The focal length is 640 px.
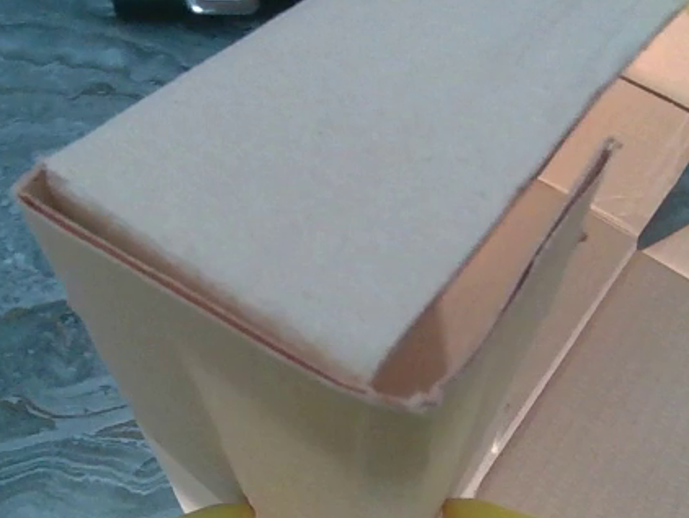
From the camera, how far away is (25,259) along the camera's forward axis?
0.17 m

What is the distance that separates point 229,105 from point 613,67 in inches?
1.63

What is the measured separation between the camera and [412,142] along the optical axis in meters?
0.06

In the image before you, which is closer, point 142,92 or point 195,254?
point 195,254

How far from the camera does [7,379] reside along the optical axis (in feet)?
0.50

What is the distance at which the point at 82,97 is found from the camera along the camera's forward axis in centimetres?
21.4

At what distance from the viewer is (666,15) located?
0.08 m

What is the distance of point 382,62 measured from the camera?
7.1cm

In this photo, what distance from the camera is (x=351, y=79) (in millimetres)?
69

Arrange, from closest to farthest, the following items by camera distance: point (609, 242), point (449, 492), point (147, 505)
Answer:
point (449, 492)
point (147, 505)
point (609, 242)

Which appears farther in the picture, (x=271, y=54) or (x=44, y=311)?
(x=44, y=311)

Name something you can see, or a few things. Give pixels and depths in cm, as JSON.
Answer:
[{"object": "paper box", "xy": [343, 180], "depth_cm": 6.0}]

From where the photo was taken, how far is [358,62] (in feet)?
0.23

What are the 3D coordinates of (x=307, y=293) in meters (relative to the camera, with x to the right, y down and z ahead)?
(-0.003, 0.003, 0.052)

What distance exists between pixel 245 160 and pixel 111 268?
1.6 centimetres

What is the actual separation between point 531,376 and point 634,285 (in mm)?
49

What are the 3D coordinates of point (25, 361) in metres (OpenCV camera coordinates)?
(-0.078, 0.025, 0.154)
